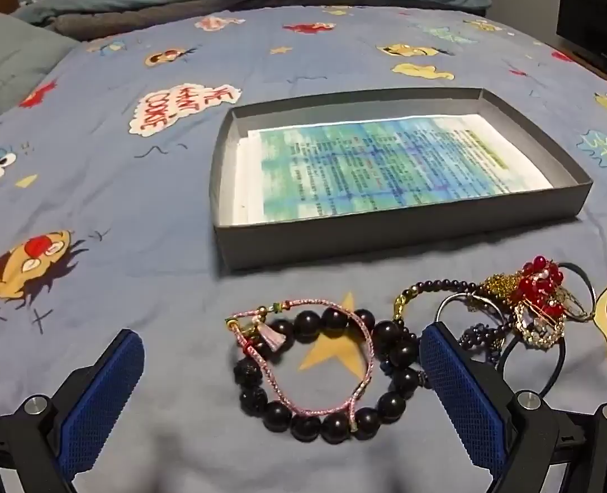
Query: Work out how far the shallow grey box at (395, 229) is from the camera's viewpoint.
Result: Approximately 20 cm.
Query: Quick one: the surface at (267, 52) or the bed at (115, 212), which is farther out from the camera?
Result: The surface at (267, 52).
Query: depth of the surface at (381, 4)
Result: Approximately 97 cm.
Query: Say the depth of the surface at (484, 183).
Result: Approximately 26 cm.
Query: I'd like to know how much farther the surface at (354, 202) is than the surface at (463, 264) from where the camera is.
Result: Approximately 5 cm.
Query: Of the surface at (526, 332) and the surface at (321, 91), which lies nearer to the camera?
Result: The surface at (526, 332).
